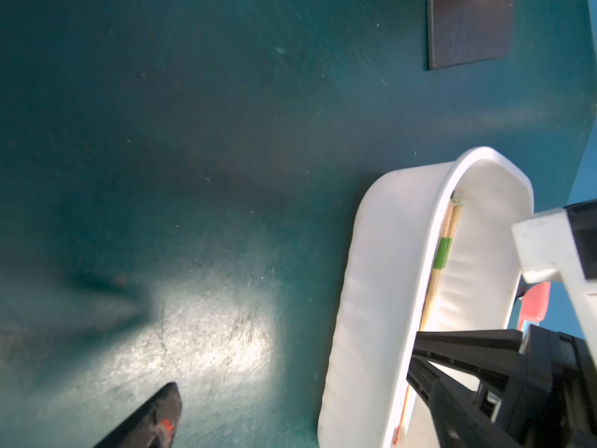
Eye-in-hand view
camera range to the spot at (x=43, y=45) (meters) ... 0.08
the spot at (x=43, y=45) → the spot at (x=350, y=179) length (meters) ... 0.14
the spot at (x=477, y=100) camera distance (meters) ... 0.24
